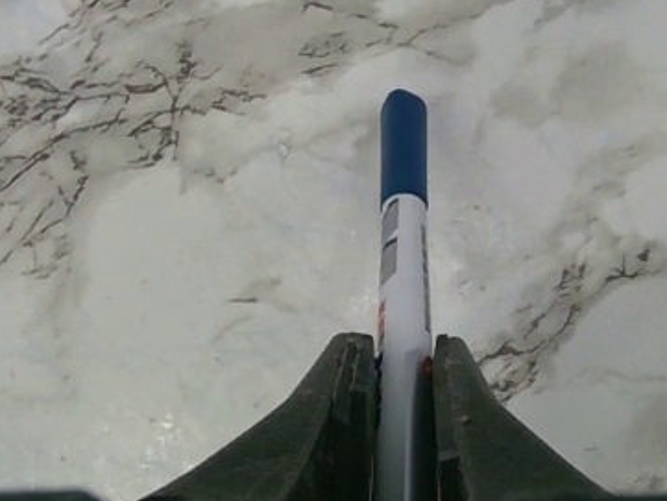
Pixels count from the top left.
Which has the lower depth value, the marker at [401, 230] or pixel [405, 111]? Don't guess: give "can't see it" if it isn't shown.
The marker at [401, 230]
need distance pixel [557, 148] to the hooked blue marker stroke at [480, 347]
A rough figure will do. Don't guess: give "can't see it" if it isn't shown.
can't see it
